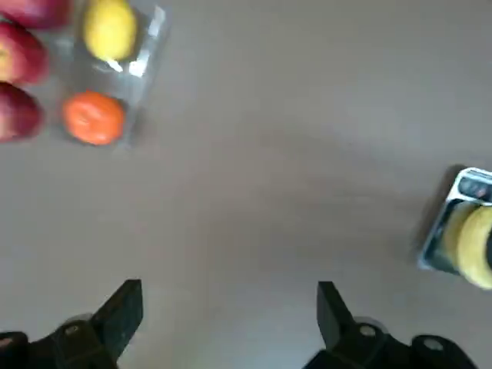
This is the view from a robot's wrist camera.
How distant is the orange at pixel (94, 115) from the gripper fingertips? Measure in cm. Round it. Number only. 38
